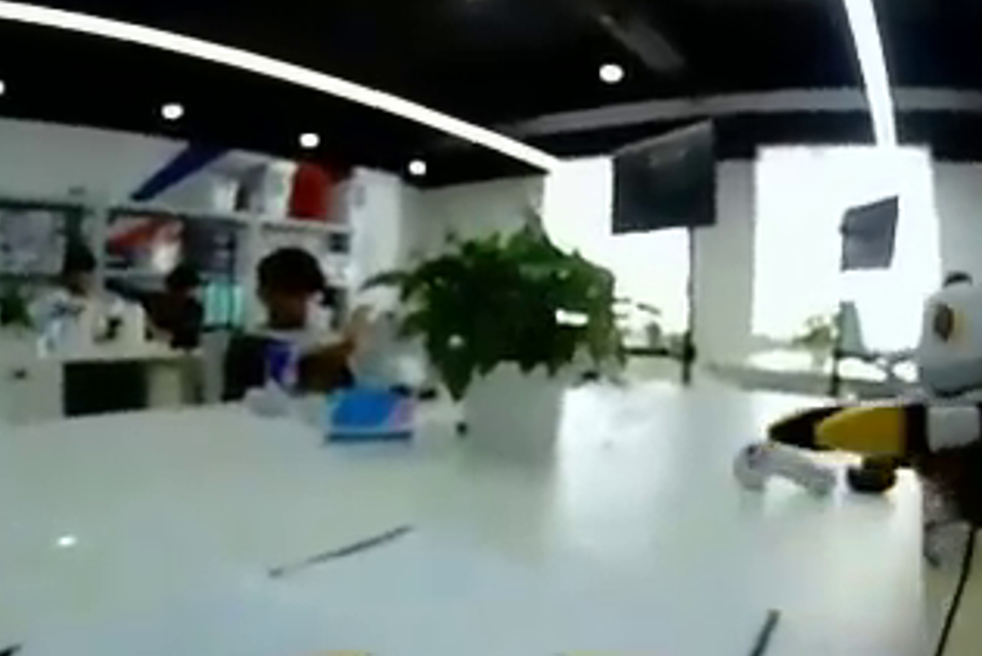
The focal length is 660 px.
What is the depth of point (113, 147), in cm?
469.7
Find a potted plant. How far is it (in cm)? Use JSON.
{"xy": [511, 312], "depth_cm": 83.4}
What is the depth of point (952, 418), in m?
0.269
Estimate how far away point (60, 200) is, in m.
4.307
